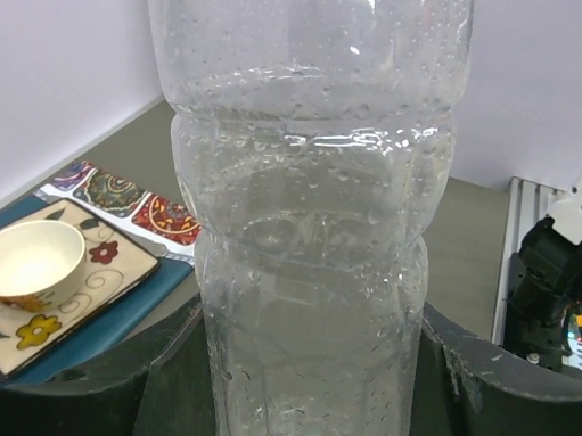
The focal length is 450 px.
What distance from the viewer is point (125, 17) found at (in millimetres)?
829

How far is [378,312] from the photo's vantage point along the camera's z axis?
3.94 inches

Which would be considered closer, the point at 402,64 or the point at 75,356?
the point at 402,64

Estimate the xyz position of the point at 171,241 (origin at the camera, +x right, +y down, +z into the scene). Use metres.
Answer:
(-0.167, 0.034, 0.627)

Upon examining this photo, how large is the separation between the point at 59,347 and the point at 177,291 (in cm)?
14.3

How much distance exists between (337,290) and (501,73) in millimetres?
729

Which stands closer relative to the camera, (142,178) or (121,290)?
(121,290)

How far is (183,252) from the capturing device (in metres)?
0.61

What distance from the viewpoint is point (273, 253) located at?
3.73 inches

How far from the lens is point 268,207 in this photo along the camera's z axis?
0.303 feet

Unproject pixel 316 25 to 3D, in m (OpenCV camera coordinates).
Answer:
(0.005, -0.035, 0.083)

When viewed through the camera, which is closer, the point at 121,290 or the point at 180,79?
the point at 180,79

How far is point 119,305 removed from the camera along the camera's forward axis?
0.54m

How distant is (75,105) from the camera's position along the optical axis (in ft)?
2.57

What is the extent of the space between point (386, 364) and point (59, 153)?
81.4 centimetres

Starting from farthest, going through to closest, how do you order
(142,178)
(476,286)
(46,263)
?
(142,178) → (476,286) → (46,263)

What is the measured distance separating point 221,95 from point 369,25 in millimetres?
31

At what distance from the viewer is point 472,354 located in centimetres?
8.2

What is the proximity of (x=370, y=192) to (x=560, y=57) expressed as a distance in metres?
0.73

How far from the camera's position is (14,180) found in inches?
28.19

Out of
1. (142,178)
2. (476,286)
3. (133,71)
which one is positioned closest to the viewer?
(476,286)

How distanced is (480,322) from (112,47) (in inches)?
30.13

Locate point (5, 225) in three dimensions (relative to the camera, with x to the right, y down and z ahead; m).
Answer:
(-0.401, 0.012, 0.634)
